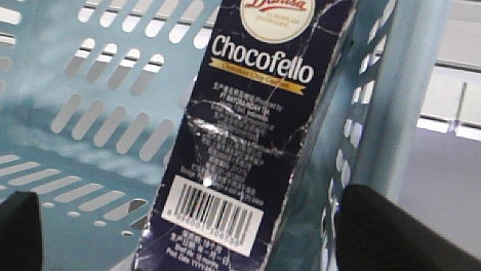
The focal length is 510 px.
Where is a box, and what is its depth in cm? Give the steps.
Pixel: (253, 117)
Edges: (184, 112), (299, 151)
Apparent size = sqrt((299 - 184)^2 + (151 - 112)^2) = 121 px
Actual size: about 4.1 cm
Distance = focal length * actual size / apparent size = 510 * 4.1 / 121 = 17.3 cm
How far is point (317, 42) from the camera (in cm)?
15.9
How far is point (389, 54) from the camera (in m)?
0.160
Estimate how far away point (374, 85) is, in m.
0.165
